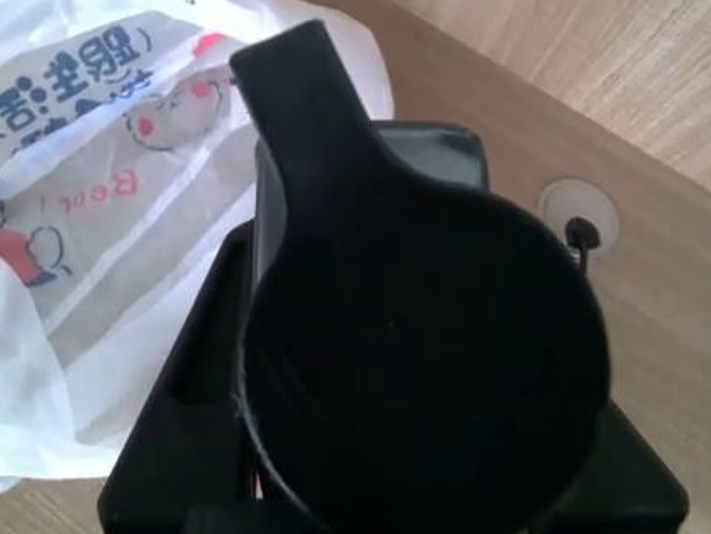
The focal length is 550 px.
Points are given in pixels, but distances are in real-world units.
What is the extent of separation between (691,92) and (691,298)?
13.2cm

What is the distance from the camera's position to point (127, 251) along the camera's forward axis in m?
0.323

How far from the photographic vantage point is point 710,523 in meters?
0.336

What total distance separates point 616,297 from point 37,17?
39.4 centimetres

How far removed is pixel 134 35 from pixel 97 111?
0.052m

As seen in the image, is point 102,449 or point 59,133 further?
point 59,133

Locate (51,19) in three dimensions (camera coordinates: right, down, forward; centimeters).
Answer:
(-17.3, -14.1, 29.2)

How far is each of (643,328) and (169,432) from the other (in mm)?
362

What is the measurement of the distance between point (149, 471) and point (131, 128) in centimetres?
31.9

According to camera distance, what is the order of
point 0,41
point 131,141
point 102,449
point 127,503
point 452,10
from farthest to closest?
1. point 452,10
2. point 131,141
3. point 0,41
4. point 102,449
5. point 127,503

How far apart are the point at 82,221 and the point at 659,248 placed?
38.2 cm

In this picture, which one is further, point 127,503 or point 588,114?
point 588,114

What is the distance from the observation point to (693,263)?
0.392 meters

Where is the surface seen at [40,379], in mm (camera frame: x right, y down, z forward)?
(-178, 63, 291)

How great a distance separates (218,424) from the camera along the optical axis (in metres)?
0.078

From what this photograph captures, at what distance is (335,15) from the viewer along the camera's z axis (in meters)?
0.304

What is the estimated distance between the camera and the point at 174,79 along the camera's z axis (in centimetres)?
33.7

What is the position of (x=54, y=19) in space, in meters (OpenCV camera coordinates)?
(-0.172, -0.142, 0.293)

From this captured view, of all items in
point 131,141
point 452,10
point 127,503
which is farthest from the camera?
point 452,10

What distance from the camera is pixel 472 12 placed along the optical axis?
0.399 metres

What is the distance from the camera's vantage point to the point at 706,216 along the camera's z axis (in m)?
0.406

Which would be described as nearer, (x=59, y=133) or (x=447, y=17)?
(x=59, y=133)

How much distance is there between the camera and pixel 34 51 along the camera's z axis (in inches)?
11.77
